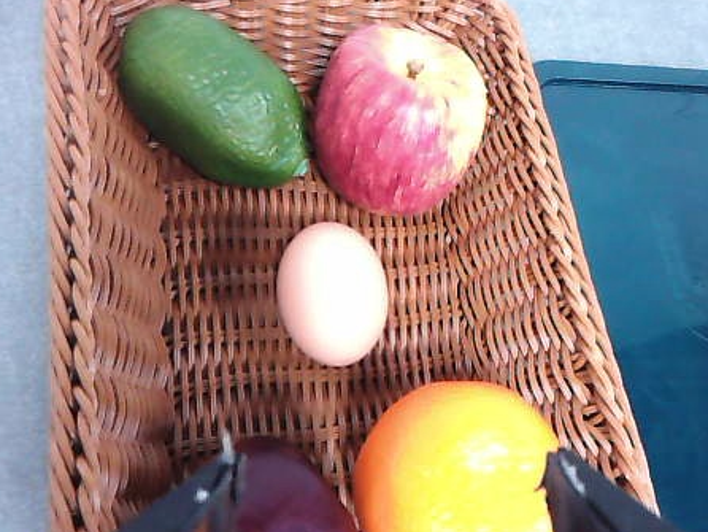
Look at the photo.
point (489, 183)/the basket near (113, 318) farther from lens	point (489, 183)
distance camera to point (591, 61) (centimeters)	43
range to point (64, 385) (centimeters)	23
